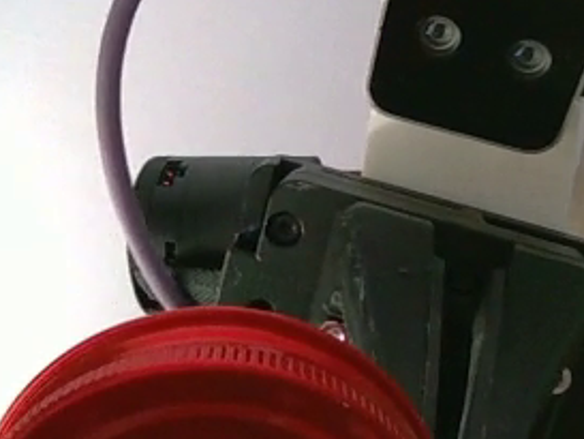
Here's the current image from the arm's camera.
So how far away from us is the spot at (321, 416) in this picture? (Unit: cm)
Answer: It's about 10.0 centimetres away.
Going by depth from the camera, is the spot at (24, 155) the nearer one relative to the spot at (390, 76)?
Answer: no
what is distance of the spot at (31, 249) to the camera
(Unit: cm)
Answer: It's about 86.9 centimetres away.
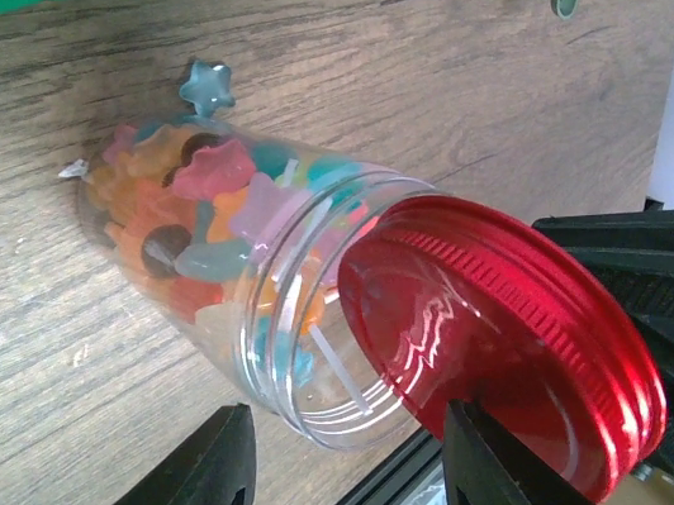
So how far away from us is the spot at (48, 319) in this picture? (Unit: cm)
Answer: It's about 17.6 centimetres away.
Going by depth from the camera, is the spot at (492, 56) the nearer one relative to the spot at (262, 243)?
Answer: no
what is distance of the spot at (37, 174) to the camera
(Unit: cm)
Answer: It's about 15.9 centimetres away.
